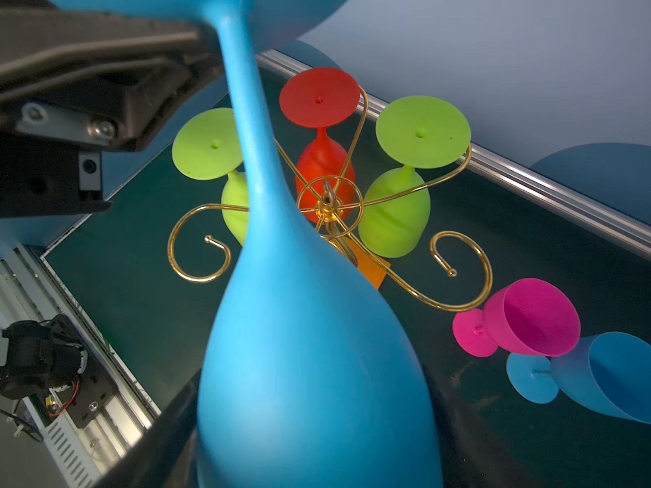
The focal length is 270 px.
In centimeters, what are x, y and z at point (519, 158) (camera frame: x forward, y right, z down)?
(55.2, 37.8, -15.8)

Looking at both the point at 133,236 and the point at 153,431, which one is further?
the point at 133,236

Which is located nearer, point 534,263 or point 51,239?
point 534,263

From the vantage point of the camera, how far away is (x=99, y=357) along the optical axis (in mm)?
489

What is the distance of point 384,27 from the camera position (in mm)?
504

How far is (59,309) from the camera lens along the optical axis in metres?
0.527

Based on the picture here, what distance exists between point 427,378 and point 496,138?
0.599 metres

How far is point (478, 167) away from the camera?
1.848 feet

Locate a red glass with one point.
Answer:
[323,169]

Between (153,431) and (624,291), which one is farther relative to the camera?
(624,291)

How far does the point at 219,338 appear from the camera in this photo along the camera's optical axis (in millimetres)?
69

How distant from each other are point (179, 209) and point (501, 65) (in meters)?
0.670

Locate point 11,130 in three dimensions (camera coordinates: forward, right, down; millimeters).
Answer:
(75, -95, -32)

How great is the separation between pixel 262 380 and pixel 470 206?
2.039ft

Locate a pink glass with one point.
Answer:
[528, 321]

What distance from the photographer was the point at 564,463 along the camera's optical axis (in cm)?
43.5

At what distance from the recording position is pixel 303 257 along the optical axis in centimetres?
6.6

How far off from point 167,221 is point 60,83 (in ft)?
1.962

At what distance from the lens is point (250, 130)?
0.063 m
